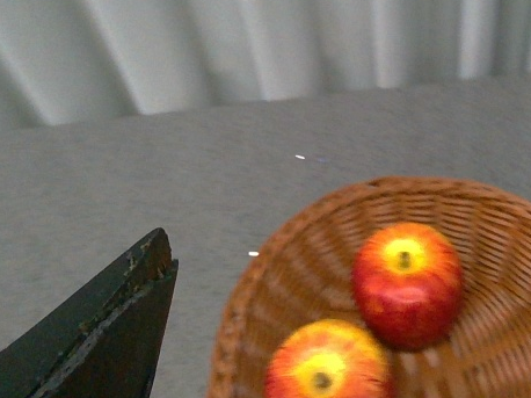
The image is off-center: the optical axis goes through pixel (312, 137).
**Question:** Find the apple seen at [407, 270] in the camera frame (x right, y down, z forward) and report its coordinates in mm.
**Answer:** [55, 77, 268]

